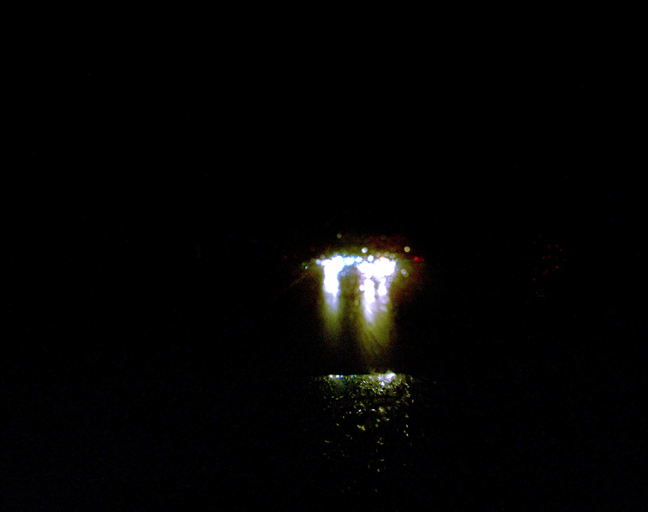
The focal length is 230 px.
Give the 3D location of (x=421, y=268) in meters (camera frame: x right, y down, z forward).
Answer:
(10.79, 1.14, 25.44)

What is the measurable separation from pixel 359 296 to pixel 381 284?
507cm

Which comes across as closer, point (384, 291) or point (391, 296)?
point (391, 296)

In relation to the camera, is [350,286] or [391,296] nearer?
[391,296]

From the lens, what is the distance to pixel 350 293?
10380 mm

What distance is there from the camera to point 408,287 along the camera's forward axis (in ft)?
42.4

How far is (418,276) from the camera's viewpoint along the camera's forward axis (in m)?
21.8

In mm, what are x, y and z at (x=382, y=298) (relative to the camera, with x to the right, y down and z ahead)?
(2318, 1603, 9193)

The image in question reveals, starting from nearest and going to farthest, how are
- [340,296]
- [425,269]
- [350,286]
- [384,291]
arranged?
1. [340,296]
2. [384,291]
3. [350,286]
4. [425,269]

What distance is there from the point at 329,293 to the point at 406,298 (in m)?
3.32

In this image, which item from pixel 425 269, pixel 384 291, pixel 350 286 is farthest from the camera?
pixel 425 269

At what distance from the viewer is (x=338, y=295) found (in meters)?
9.86

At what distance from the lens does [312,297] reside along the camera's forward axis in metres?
9.55

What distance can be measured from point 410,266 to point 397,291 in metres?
19.1

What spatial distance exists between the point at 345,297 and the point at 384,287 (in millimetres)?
4564

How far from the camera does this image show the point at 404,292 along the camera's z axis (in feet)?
36.5

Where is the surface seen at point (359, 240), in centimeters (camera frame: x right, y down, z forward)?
(40, -22, 270)

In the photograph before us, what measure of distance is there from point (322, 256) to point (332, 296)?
69501mm

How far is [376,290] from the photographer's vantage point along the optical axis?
38.9 feet

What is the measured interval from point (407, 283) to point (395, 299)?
6.55 m

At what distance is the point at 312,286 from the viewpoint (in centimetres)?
1340

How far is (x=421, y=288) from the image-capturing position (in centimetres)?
1254
